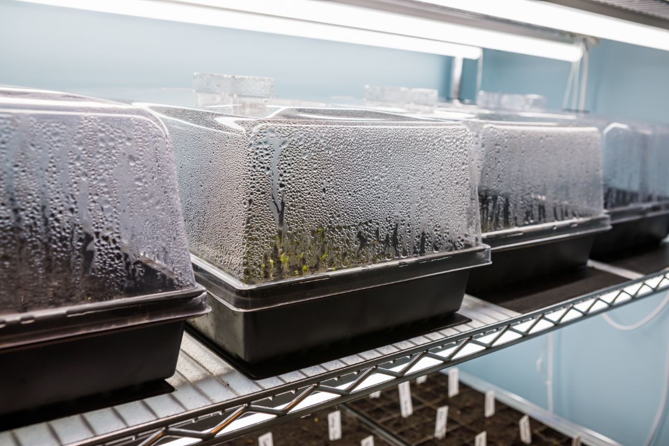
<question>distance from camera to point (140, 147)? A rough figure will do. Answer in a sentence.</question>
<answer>It's roughly 0.69 m from the lens.</answer>
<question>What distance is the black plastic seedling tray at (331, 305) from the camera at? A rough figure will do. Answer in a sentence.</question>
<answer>Its depth is about 0.77 m.</answer>
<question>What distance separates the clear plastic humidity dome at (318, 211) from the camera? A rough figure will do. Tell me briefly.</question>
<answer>Maybe 0.76 m.</answer>
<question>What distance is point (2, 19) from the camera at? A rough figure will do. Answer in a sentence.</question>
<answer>It's roughly 1.03 m from the lens.</answer>
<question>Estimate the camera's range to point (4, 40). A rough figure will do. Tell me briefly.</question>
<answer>About 1.04 m.</answer>
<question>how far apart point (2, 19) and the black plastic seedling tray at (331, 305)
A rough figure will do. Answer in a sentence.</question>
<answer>It's about 0.61 m.</answer>
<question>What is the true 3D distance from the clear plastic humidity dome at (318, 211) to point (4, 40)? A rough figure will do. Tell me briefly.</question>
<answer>Straight line: 0.55 m.</answer>
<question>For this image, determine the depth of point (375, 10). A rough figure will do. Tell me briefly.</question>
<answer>About 1.01 m from the camera.</answer>
